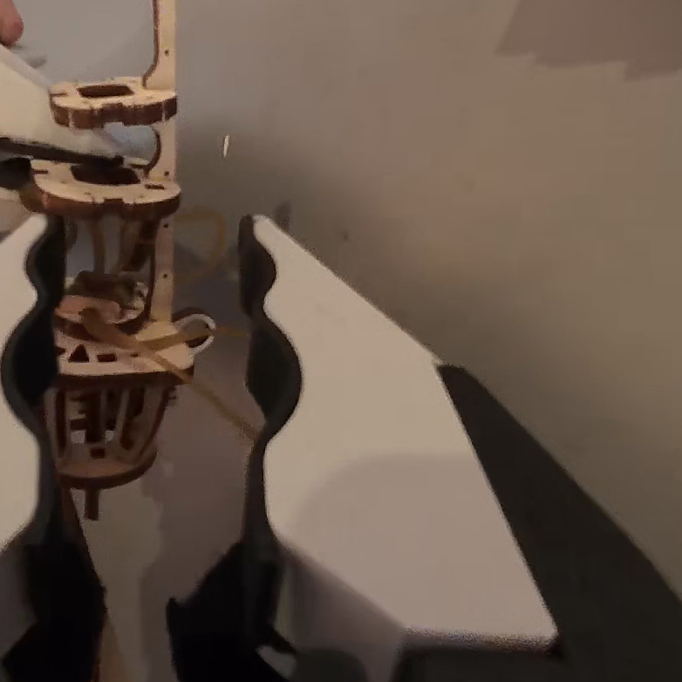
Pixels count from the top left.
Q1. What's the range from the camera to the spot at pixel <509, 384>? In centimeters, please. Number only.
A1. 17.7

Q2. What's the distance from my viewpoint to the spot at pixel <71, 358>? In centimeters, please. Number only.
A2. 13.1

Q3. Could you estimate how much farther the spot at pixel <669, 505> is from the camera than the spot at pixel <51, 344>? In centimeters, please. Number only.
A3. 5.7

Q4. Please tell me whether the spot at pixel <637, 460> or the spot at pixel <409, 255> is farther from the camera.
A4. spot at pixel <409, 255>

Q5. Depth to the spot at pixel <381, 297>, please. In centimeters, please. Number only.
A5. 19.8

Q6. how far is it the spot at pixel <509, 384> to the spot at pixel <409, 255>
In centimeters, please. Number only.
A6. 4.3

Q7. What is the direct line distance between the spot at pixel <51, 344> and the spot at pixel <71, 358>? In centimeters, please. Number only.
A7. 3.2

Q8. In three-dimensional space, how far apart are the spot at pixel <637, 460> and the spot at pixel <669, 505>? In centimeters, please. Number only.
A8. 0.9

